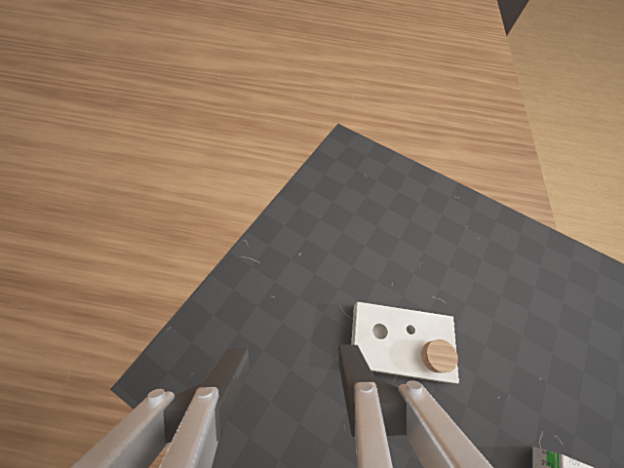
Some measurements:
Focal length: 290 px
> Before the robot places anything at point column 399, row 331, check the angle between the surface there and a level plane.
approximately 0 deg
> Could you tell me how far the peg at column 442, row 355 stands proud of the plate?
approximately 14 millimetres
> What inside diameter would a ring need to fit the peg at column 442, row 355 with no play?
approximately 28 millimetres
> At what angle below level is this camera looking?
approximately 63 deg
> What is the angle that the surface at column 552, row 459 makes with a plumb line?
approximately 0 deg
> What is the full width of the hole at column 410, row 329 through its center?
approximately 9 millimetres
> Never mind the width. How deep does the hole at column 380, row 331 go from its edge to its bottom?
approximately 13 millimetres
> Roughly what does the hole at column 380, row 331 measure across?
approximately 15 millimetres
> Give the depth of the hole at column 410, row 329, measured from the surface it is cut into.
approximately 11 millimetres
